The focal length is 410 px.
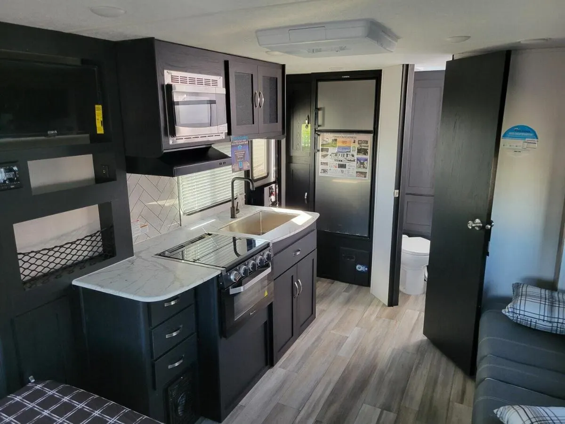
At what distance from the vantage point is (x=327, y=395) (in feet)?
8.46

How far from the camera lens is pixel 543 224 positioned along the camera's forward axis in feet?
8.87

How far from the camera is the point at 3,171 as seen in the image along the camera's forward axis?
5.61 ft

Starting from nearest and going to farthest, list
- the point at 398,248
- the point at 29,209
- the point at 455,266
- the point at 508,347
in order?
the point at 29,209 → the point at 508,347 → the point at 455,266 → the point at 398,248

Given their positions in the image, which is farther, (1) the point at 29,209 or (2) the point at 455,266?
(2) the point at 455,266

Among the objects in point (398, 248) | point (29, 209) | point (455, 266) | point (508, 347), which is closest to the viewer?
point (29, 209)

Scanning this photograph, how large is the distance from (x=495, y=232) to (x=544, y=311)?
665mm

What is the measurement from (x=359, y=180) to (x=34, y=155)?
2.84 m

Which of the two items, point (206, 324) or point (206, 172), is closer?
point (206, 324)

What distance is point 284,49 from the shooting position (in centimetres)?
202

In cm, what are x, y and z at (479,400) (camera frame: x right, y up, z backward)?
(91, -87, -188)

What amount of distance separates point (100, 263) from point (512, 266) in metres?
2.66

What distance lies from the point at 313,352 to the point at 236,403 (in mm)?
777

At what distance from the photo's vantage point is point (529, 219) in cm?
273

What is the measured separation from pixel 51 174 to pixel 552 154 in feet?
9.71

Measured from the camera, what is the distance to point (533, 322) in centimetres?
236

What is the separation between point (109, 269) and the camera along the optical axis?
2215mm

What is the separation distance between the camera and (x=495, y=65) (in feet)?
7.83

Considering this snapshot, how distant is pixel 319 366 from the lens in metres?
2.88

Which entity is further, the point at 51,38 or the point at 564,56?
the point at 564,56

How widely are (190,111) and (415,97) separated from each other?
3081 mm

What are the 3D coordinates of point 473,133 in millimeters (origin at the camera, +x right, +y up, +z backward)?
(1217, 501, -2584)

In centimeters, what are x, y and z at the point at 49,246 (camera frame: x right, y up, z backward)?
(-120, -18, -208)
